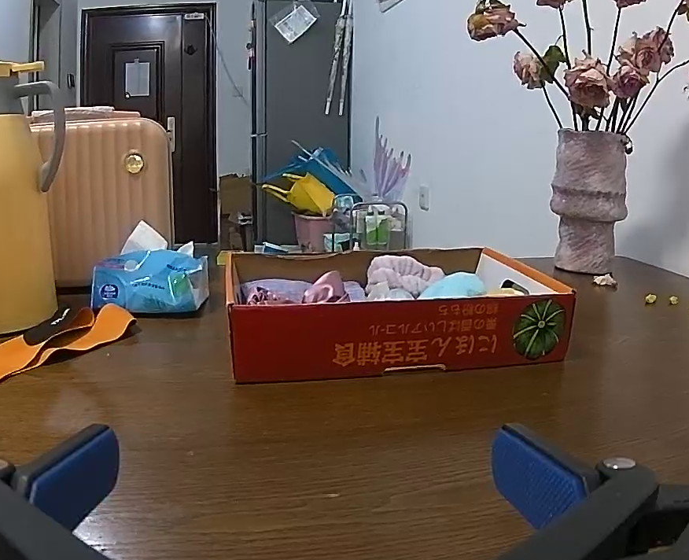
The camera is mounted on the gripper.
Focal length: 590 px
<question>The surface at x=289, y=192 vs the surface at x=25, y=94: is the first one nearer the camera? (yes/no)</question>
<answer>No.</answer>
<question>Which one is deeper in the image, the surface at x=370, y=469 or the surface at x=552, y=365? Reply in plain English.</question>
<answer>That's the surface at x=552, y=365.</answer>
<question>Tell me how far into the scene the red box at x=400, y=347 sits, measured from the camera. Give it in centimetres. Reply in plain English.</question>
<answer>Roughly 51.5 cm from the viewpoint.</answer>
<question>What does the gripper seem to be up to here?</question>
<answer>Possibly approaching a box of soft items on the table</answer>
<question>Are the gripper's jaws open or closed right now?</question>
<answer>Wide open</answer>
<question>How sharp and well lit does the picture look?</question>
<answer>Evenly lit, slightly soft and grainy</answer>
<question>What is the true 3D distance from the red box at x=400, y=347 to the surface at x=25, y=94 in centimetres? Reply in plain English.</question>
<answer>About 49.8 cm apart.</answer>
